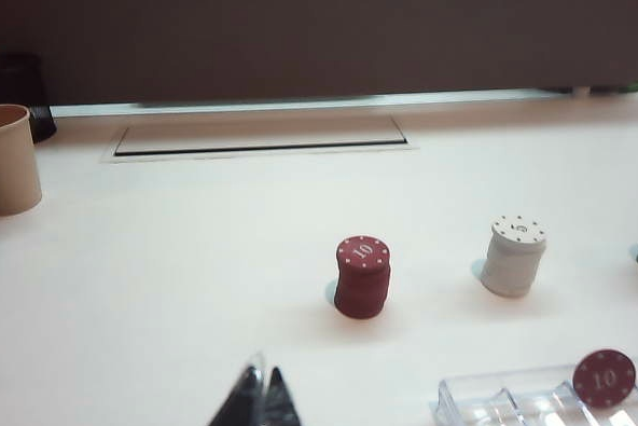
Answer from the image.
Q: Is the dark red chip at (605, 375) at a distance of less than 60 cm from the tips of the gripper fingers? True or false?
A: true
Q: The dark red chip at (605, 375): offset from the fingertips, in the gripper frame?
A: right: 18.7 cm, down: 16.3 cm, forward: 14.3 cm
